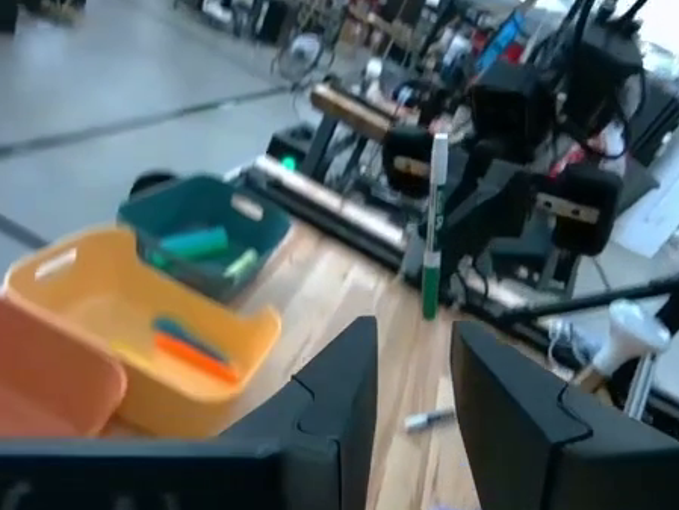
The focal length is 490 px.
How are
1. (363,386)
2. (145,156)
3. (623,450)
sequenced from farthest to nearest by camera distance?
(145,156), (363,386), (623,450)

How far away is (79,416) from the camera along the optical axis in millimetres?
382

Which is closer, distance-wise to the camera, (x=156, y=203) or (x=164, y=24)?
(x=156, y=203)

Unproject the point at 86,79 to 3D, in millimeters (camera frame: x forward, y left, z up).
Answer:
(3198, 1576, 1101)

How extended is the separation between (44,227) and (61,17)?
2861 mm

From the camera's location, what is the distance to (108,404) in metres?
0.349

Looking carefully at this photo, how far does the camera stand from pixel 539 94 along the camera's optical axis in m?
0.336

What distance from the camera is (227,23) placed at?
19.298ft

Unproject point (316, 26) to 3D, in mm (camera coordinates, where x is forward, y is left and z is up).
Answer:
(5657, 249, 2616)

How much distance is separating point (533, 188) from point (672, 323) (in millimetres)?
586

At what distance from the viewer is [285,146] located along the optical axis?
237.2cm

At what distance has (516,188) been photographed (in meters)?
0.337

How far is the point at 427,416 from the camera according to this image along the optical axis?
1.885ft

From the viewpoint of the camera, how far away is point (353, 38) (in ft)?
17.855

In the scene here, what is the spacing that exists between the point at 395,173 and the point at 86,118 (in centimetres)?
281.3

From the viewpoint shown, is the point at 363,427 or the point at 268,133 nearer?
the point at 363,427

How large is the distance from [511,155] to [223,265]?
1.350 ft

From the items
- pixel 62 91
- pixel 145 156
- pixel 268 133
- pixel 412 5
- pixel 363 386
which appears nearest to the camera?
pixel 363 386

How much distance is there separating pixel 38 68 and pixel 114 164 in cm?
107.0

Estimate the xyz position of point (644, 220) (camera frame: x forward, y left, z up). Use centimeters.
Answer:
(480.6, -315.7, 36.0)

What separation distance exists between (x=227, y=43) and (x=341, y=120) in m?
4.124

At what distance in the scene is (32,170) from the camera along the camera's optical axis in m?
2.167

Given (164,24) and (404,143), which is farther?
(164,24)
